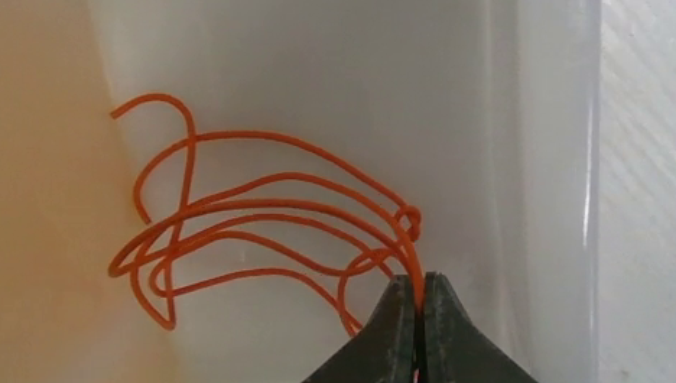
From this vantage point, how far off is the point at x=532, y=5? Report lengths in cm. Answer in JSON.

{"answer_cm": 15}

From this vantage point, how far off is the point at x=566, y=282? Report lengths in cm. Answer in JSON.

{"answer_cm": 17}

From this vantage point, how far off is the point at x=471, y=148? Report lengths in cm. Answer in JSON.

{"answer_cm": 16}

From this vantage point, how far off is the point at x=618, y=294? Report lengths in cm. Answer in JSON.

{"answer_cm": 17}

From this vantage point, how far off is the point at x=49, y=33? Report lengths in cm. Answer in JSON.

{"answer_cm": 17}

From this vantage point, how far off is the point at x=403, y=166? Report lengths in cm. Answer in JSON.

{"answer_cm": 17}

